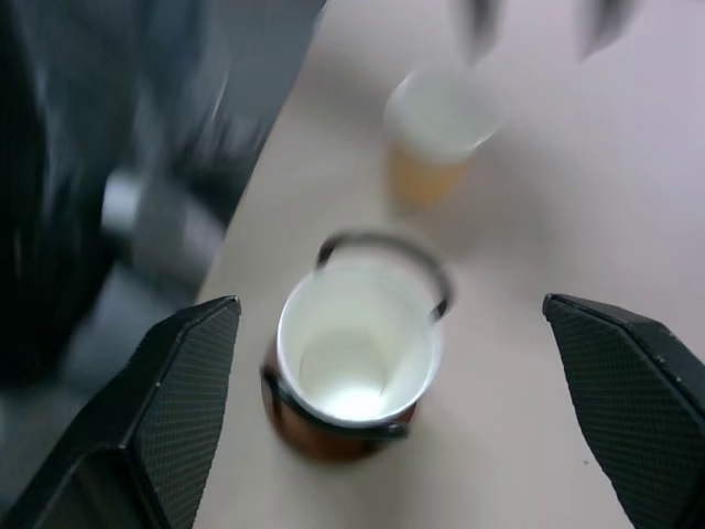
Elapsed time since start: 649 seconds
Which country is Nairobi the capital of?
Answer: Kenya
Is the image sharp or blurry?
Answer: Mostly blurry
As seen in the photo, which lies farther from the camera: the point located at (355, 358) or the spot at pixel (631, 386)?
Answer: the point located at (355, 358)
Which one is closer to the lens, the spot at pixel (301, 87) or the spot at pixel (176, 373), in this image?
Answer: the spot at pixel (176, 373)
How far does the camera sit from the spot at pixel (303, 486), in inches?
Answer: approx. 10.4 inches
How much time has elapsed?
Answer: 649 seconds
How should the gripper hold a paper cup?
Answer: Grip its sides gently so that it doesn't get crushed.
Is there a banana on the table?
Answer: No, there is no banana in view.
